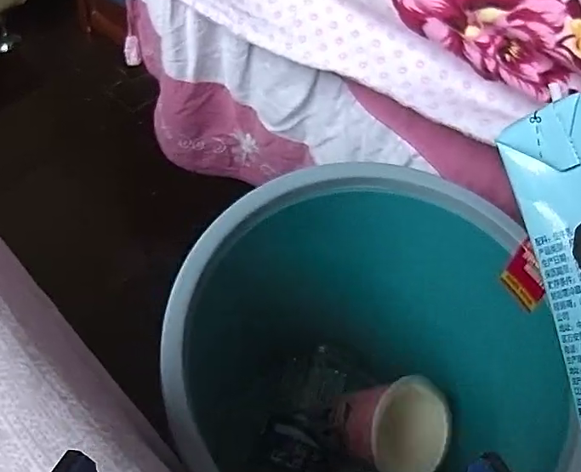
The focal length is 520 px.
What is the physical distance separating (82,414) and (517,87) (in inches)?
10.70

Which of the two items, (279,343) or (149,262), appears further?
(149,262)

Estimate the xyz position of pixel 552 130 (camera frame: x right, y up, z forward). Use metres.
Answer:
(0.079, 0.035, 0.144)

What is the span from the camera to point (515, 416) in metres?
0.31

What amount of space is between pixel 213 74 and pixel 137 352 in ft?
1.38

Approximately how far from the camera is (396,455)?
38.3 centimetres

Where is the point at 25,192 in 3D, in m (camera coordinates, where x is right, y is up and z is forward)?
(-0.472, 0.093, 0.857)

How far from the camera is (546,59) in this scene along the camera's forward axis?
26.5 centimetres

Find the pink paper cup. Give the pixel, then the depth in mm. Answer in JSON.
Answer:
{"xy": [400, 429], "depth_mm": 390}

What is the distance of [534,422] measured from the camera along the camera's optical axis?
286 millimetres

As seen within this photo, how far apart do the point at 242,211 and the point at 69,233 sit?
2.112ft

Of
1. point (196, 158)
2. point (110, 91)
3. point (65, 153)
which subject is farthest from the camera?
point (110, 91)

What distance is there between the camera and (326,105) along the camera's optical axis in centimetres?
45.3

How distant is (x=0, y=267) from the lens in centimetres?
20.2

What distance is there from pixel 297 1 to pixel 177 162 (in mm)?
304

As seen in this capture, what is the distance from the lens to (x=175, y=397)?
0.709 feet

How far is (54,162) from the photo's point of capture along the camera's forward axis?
0.90 meters

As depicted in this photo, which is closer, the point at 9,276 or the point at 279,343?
the point at 9,276
